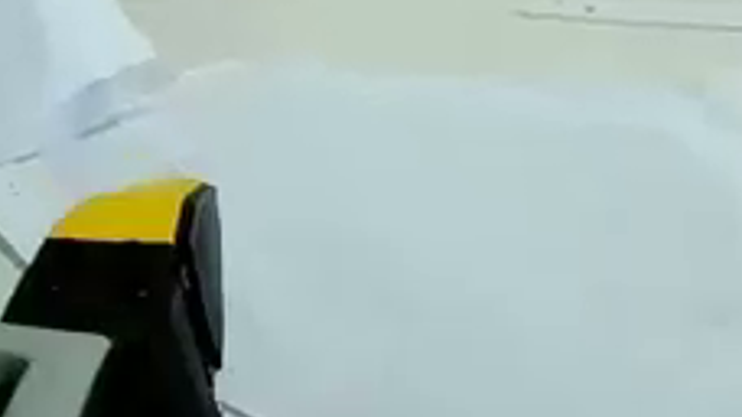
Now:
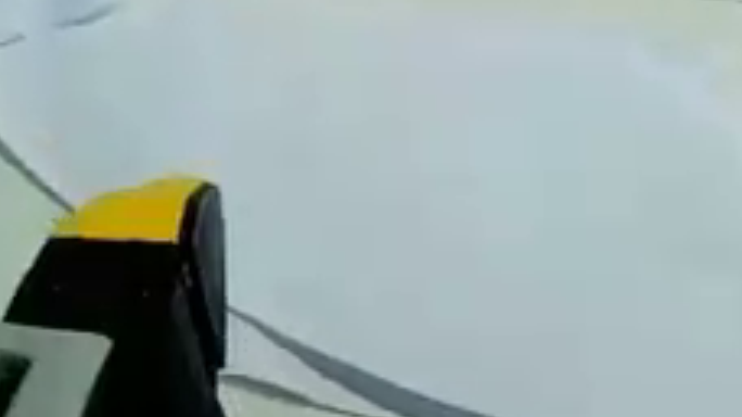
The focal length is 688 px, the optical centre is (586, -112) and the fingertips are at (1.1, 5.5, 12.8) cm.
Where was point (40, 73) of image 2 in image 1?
[58, 184]
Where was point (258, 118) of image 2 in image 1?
[264, 213]
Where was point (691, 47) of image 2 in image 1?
[710, 85]
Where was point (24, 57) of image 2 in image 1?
[41, 170]
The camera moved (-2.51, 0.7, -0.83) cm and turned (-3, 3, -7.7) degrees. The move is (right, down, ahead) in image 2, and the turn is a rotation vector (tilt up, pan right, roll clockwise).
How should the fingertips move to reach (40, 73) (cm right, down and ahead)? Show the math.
Match in image 1: (58, 184)
Lens distortion: too large to triangulate
Depth by eye ≈ 20.3 cm
Right of the camera ≈ -21.8 cm
Down from the camera ≈ 7.4 cm
From the fingertips = (right, down, depth) − fingertips = (-21.8, 7.4, 20.3) − (1.1, 5.5, 12.8) = (-22.9, 1.9, 7.5) cm
Between the fingers? no
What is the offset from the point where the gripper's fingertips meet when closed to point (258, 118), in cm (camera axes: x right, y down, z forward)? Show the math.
Match in image 1: (264, 213)
Lens distortion: too large to triangulate
Depth by eye ≈ 22.2 cm
Right of the camera ≈ -12.0 cm
Down from the camera ≈ 8.5 cm
From the fingertips = (right, down, depth) − fingertips = (-12.0, 8.5, 22.2) − (1.1, 5.5, 12.8) = (-13.1, 3.0, 9.4) cm
Between the fingers? no
